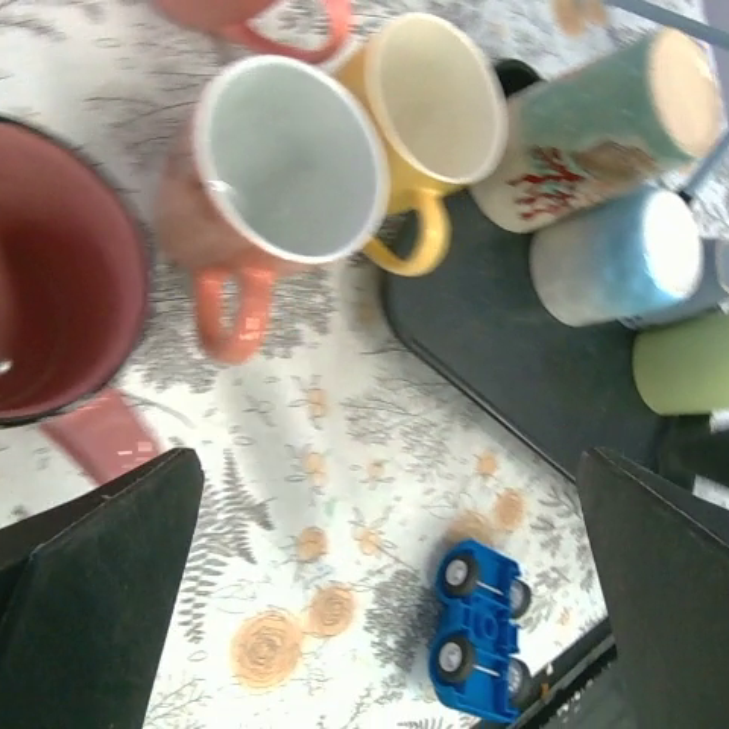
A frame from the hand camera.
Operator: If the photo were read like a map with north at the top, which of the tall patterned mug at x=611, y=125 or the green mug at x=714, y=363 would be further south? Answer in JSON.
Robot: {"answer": "the green mug"}
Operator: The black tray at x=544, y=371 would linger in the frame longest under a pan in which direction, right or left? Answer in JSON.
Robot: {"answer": "right"}
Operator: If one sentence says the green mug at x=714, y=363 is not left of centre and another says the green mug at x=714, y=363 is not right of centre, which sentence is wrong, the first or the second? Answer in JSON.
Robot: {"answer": "the second"}
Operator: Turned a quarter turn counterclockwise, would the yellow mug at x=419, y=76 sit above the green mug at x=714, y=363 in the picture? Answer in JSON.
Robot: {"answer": "no"}
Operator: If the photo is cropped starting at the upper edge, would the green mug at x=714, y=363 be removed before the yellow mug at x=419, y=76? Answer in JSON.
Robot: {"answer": "no"}
